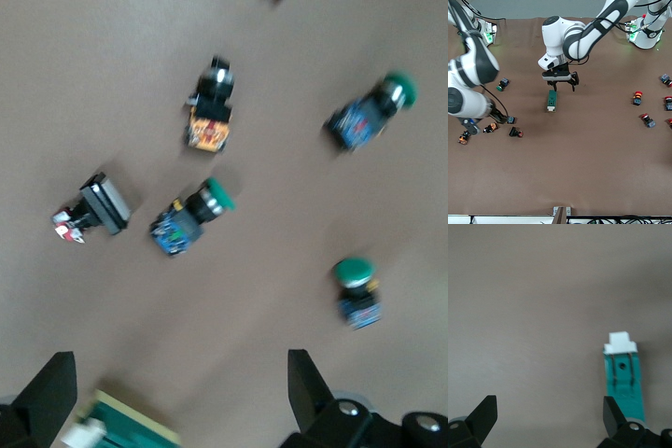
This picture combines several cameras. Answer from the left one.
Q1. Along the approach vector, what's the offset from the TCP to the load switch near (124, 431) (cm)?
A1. 19.7 cm.

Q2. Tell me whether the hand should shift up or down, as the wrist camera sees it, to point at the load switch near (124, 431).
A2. Down.

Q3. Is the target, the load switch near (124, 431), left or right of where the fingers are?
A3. Left.

